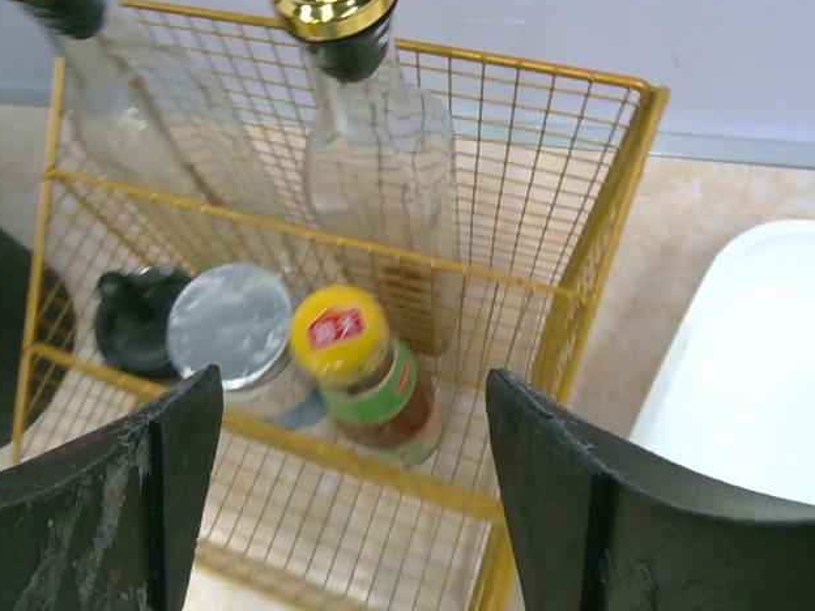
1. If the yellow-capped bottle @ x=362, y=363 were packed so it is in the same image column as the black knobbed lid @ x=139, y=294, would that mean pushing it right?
no
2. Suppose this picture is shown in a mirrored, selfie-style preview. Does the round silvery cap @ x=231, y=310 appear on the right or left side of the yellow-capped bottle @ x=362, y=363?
right
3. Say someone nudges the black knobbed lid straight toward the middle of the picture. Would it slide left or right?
right
